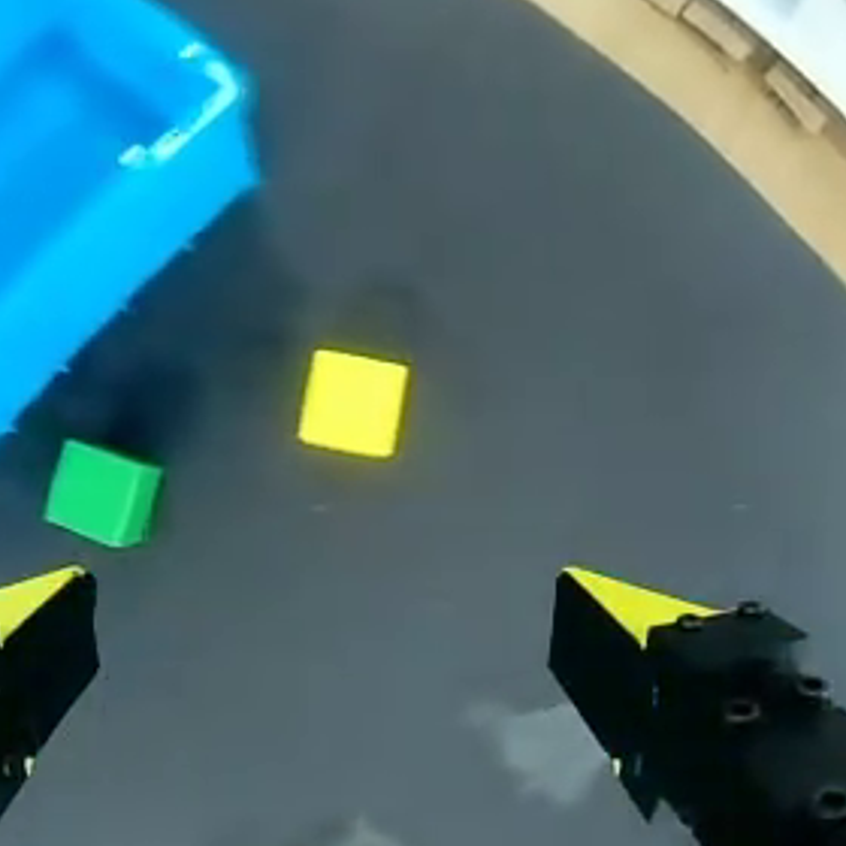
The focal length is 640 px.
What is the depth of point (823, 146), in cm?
106.5
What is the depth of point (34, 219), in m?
0.247
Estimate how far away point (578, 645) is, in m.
0.092
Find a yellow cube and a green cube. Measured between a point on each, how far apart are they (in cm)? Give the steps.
Yellow cube: at (351, 403), depth ≈ 20.5 cm
Green cube: at (107, 497), depth ≈ 20.2 cm
Offset in the image plane ≈ 8.9 cm
Depth offset = 20.5 - 20.2 = 0.3 cm
Total distance = sqrt(offset in the image plane^2 + depth offset^2) = sqrt(8.9^2 + 0.3^2) = 8.9 cm
